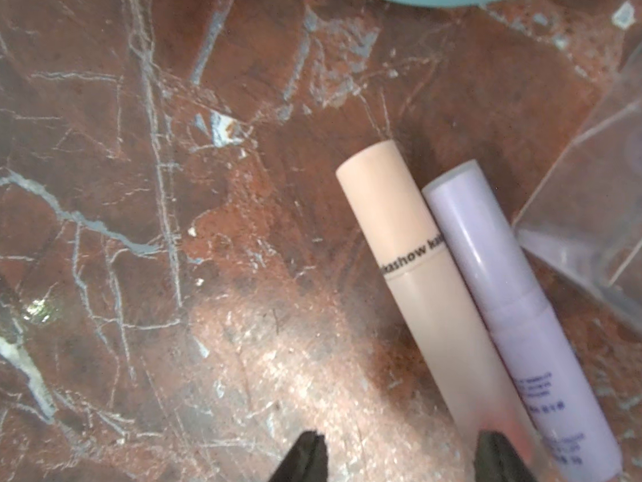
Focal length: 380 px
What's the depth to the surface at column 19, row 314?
16.6 cm.

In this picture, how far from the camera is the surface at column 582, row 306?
9.7 cm.

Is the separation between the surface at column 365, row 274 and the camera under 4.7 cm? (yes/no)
No.

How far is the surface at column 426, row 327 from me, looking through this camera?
9.7 cm.

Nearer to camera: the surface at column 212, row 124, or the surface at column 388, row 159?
The surface at column 388, row 159.

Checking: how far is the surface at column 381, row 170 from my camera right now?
9.7 cm.

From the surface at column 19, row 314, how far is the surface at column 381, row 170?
14.6 cm.

